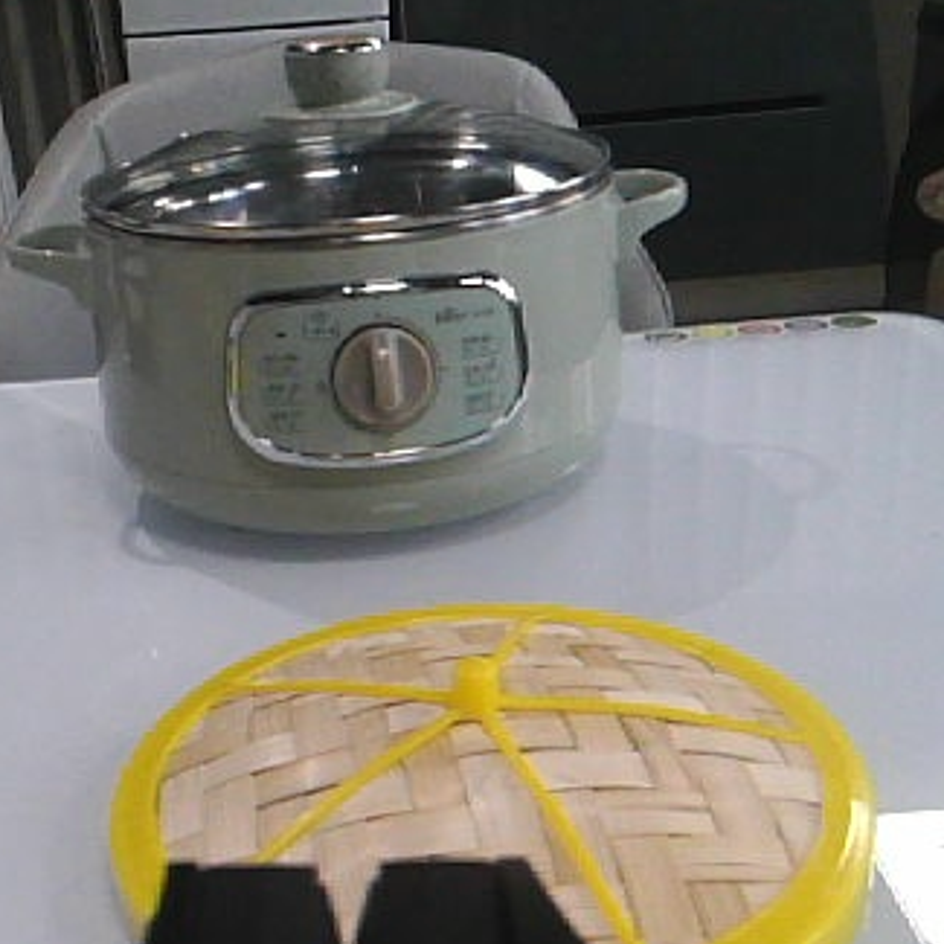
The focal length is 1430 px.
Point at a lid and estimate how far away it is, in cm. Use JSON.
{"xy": [495, 788], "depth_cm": 39.0}
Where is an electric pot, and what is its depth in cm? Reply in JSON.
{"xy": [352, 323], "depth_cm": 55.8}
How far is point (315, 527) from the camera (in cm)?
60.7
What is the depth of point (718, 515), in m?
0.638
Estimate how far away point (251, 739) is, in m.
0.440
